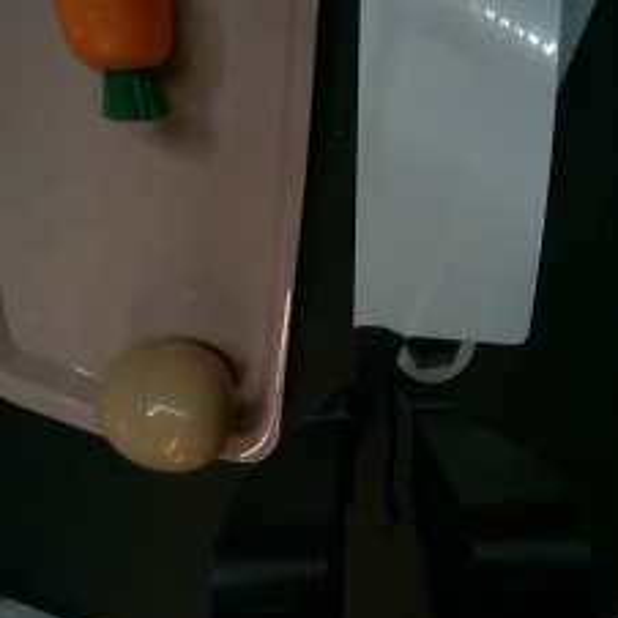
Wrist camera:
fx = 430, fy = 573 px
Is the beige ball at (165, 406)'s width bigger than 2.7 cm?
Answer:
yes
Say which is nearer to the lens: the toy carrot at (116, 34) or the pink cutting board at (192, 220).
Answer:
That would be the toy carrot.
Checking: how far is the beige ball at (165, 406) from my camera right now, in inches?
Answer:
Roughly 6.4 in from the viewpoint.
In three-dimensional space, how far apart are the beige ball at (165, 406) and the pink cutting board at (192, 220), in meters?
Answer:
approx 0.055 m
